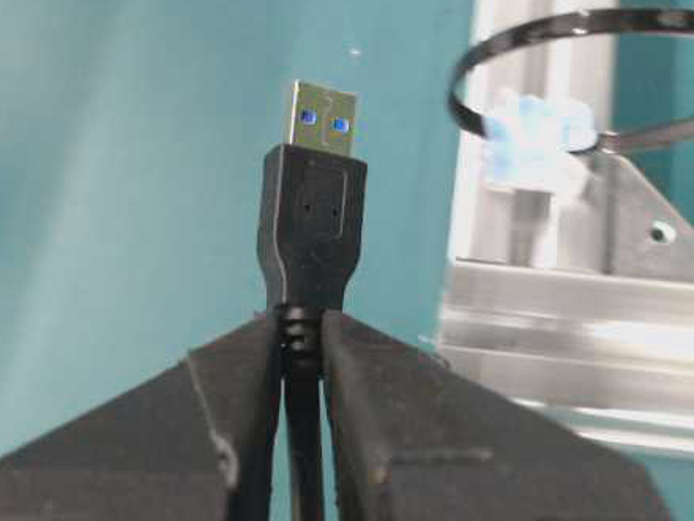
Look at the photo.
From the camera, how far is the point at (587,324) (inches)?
7.9 inches
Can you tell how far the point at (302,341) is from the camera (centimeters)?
15.6 centimeters
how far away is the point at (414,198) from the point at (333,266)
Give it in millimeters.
83 millimeters
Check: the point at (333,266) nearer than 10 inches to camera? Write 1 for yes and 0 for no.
1
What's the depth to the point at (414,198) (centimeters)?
24.3 centimeters
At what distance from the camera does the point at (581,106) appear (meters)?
0.214 meters
